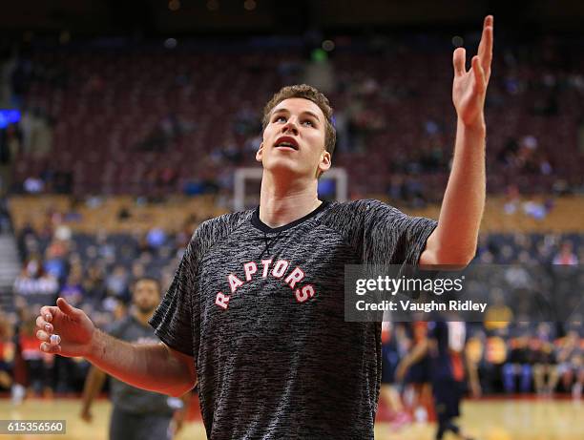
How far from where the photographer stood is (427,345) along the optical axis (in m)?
9.50

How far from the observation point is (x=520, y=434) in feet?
30.9

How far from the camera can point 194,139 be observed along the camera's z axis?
22.7 meters

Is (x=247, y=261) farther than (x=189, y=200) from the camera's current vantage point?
No

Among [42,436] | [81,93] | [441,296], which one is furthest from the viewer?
[81,93]

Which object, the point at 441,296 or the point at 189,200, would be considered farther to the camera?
the point at 189,200

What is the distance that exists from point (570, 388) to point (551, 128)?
32.7 feet

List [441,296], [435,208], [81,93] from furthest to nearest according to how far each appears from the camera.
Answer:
[81,93] → [435,208] → [441,296]

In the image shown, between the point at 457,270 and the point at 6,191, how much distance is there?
825 inches

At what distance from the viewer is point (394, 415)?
11391 millimetres

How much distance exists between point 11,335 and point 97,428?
472cm

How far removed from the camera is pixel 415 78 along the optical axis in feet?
79.1

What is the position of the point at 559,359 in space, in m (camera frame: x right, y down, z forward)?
(4.73, 2.46, 13.70)

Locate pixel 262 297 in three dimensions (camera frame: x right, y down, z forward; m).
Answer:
(-0.08, 0.22, 2.18)

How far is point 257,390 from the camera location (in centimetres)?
213

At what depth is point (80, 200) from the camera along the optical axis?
1998 cm

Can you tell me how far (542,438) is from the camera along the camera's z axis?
9133 millimetres

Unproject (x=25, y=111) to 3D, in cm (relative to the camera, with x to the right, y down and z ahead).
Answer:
(-819, -334, 2383)

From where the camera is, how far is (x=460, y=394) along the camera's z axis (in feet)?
29.2

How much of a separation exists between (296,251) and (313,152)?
0.34 metres

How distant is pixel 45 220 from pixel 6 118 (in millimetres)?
5988

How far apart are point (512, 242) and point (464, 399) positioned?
4.47 metres

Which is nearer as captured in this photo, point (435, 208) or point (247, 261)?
point (247, 261)
